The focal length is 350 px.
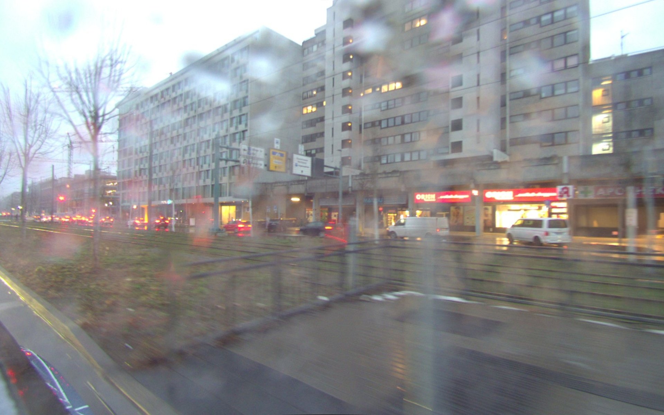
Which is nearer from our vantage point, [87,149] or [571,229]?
[87,149]

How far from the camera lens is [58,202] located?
56195 mm

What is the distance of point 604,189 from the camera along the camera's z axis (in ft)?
89.1

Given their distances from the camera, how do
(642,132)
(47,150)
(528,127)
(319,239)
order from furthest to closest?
(528,127)
(319,239)
(47,150)
(642,132)

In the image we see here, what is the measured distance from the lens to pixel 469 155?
3860cm

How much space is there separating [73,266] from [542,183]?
38.3m

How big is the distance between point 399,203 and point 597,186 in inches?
695

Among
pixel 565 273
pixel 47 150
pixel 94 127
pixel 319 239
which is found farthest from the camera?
pixel 319 239

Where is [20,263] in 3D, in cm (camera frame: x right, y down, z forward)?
(-855, 154, 961)

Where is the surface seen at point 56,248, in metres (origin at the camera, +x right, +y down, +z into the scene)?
(-11.84, 1.79, 15.12)

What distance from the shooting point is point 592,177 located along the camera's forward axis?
26.3m

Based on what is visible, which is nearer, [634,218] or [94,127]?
[94,127]

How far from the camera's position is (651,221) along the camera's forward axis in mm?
9673

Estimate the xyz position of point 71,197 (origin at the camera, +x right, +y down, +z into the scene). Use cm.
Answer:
(-3676, -117, 4963)

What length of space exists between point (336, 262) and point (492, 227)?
105 ft

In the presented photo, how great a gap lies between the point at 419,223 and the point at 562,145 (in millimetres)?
22374

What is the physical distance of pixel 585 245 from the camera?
80.0ft

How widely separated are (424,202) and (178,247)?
89.3 feet

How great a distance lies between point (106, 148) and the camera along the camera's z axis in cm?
859

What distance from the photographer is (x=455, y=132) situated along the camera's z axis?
145ft

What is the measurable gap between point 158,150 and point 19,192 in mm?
71194

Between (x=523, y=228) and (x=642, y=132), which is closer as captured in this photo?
(x=642, y=132)

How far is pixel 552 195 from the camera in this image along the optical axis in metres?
29.3
